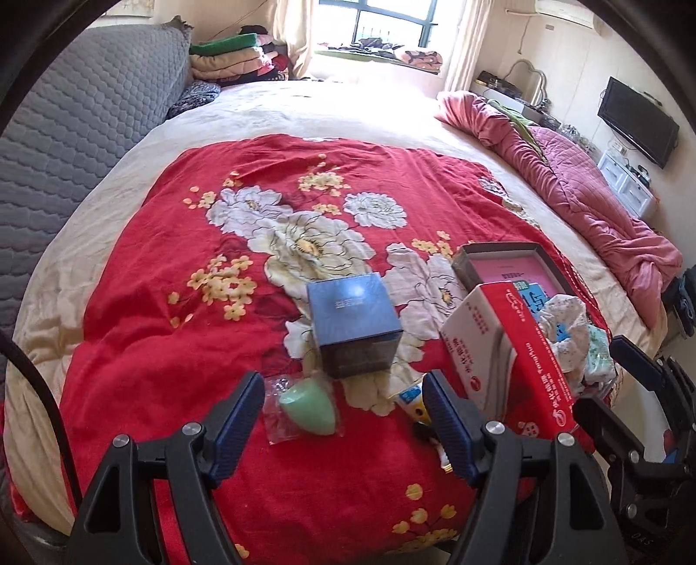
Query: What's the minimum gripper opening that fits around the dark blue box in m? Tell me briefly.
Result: roughly 0.08 m
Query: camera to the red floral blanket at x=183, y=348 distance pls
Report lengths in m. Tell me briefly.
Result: Looks like 0.24 m.
